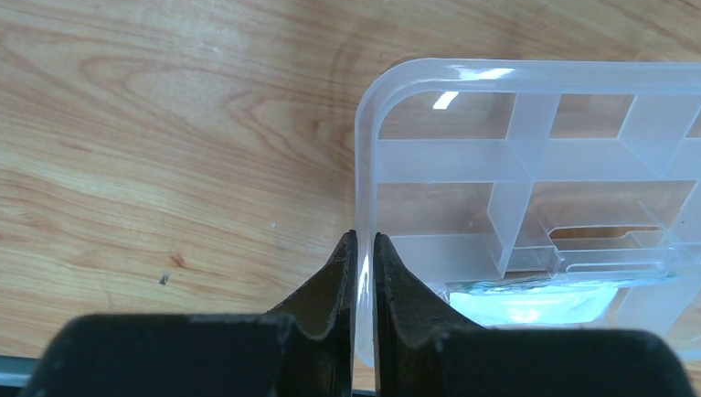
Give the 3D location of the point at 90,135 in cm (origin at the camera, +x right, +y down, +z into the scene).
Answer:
(-8.9, -2.1, 13.8)

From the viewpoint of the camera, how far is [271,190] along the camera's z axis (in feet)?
0.519

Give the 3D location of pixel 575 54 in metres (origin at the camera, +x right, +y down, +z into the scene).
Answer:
(0.079, -0.051, 0.134)

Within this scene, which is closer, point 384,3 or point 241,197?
point 384,3

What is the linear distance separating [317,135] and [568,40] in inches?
3.68

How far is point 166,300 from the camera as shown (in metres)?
0.190

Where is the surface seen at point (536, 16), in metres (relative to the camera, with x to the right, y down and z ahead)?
(0.061, -0.060, 0.126)

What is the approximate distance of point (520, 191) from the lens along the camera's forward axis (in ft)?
0.531

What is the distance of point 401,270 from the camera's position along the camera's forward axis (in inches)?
4.13

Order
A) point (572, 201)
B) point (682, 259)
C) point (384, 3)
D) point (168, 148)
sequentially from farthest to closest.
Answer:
point (682, 259), point (572, 201), point (168, 148), point (384, 3)

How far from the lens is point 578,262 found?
0.598 ft

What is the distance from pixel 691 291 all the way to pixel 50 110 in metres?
0.315

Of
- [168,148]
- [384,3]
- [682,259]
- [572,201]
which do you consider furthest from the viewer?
[682,259]

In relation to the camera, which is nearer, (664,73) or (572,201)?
(664,73)

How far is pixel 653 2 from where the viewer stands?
125mm

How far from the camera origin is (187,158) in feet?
0.480

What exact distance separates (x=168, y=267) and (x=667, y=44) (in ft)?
0.709

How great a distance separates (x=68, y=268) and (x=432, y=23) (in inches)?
6.96

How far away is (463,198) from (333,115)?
0.219 ft

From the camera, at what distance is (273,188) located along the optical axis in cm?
15.7

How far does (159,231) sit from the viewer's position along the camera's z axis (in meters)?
0.165

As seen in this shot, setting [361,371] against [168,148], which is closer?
[168,148]

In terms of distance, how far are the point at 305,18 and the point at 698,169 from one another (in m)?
0.180
